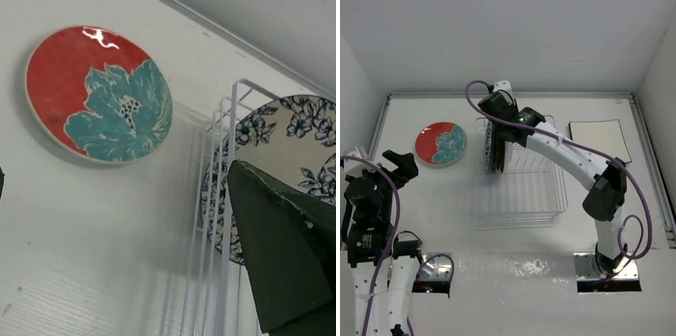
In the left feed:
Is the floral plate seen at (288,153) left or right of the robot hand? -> Right!
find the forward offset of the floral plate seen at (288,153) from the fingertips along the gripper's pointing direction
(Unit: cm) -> 16.9 cm in the pointing direction.
